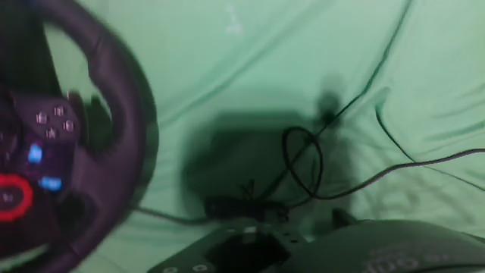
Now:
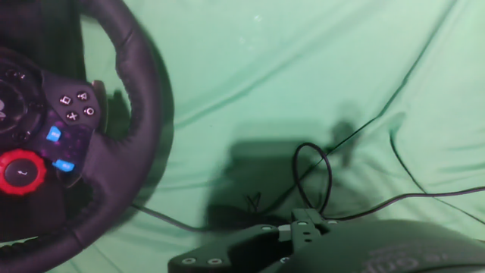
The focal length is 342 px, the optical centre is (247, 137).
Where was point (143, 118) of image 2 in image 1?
[125, 124]
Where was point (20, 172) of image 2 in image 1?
[5, 198]
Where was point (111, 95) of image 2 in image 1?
[89, 103]
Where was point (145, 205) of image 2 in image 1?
[141, 206]
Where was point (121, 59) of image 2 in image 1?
[94, 67]
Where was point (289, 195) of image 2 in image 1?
[283, 179]
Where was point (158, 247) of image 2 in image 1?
[158, 245]
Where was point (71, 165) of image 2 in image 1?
[58, 183]
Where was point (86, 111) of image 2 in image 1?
[65, 124]
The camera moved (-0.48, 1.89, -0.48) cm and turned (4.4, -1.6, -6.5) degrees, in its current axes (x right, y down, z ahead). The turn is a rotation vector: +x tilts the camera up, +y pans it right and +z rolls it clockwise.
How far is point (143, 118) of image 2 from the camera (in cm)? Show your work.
In image 1: (125, 124)
Lens distortion: small
With the camera's turn undone = (125, 124) rotated by (-4.4, 1.6, 6.5) degrees = (137, 137)
Shift in y = 137 - 118 = 19 px
Pixels from centre = 137 - 137 = 0 px
Depth = (focal length * move down - pixels from centre * move ahead) / shift = (342 * 1.89 - 0 * (-0.48)) / 19 = (646.38 - 0) / 19 = 646.38 / 19 = 34.0 cm
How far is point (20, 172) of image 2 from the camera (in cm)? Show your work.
In image 1: (5, 198)
Lens distortion: small
With the camera's turn undone = (5, 198) rotated by (-4.4, 1.6, 6.5) degrees = (9, 197)
Shift in y = 197 - 172 = 25 px
Pixels from centre = 197 - 137 = 60 px
Depth = (focal length * move down - pixels from centre * move ahead) / shift = (342 * 1.89 - 60 * (-0.48)) / 25 = (646.38 - (-28.8)) / 25 = 675.18 / 25 = 27.0 cm
